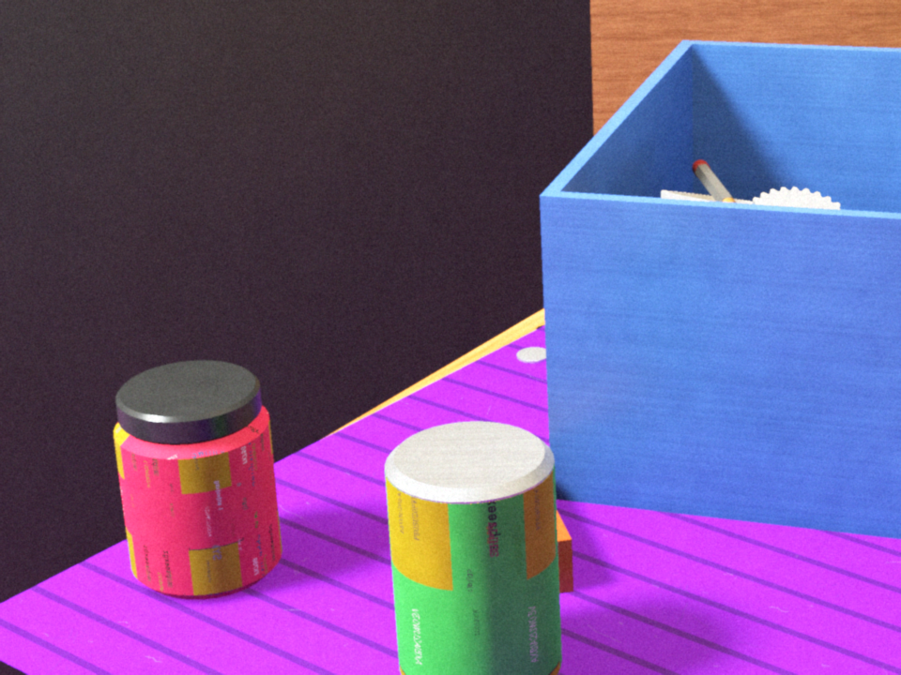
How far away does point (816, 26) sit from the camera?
3993 mm

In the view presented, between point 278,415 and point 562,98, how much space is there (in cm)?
41.8

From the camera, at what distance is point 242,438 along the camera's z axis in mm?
978

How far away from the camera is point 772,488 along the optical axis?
3.391 feet

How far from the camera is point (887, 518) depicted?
40.09 inches

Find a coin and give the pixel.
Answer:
(532,354)

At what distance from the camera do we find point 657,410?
1038 mm

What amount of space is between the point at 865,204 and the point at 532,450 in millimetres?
458

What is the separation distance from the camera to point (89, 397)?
1368 millimetres

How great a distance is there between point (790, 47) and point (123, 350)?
1.606ft

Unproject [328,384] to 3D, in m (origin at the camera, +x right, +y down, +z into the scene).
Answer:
(-0.094, 0.037, 1.576)

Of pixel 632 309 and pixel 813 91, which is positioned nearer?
pixel 632 309

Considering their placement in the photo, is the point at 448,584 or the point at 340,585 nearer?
the point at 448,584

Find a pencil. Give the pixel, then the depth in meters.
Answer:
(711,182), 1.157 meters

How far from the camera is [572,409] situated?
3.461 feet

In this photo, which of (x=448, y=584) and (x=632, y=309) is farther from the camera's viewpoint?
(x=632, y=309)

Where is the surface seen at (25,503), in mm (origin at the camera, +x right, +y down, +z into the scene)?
(-279, 110, 1340)

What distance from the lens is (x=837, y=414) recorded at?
100.6cm

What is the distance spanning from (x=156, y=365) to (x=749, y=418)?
0.529 m
